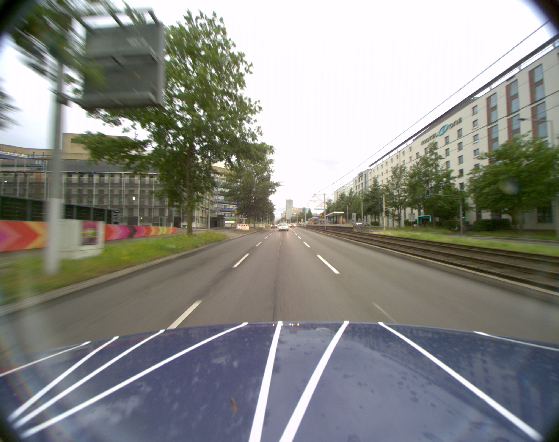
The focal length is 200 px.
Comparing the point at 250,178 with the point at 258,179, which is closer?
the point at 250,178

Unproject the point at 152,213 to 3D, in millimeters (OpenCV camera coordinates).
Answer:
(-23408, -1770, 35905)

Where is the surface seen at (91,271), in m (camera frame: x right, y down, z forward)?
(-5.42, 1.38, 5.61)

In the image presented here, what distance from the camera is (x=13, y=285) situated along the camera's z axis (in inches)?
170

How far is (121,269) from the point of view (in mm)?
6419

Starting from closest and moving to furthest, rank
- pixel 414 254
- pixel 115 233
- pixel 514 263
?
1. pixel 514 263
2. pixel 414 254
3. pixel 115 233

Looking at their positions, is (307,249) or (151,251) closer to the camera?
(151,251)

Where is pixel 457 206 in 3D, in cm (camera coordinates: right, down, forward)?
(2858, -268, 3177)

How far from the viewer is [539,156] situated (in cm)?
1848

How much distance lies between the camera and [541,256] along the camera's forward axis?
348 inches

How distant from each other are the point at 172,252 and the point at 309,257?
21.9ft

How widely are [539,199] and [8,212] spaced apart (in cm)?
4706

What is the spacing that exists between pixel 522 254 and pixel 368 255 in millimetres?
7798

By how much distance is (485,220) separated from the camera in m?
30.2

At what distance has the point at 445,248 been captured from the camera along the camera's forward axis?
11.0 meters

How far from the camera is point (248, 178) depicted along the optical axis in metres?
39.5

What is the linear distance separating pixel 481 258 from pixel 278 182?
30.0 metres

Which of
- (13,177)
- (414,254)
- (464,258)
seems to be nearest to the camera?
(464,258)

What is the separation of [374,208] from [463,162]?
19.5 meters

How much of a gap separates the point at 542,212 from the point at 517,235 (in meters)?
13.8

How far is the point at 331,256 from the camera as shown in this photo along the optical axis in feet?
29.6

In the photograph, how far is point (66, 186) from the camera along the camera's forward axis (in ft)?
118

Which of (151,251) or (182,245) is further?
(182,245)
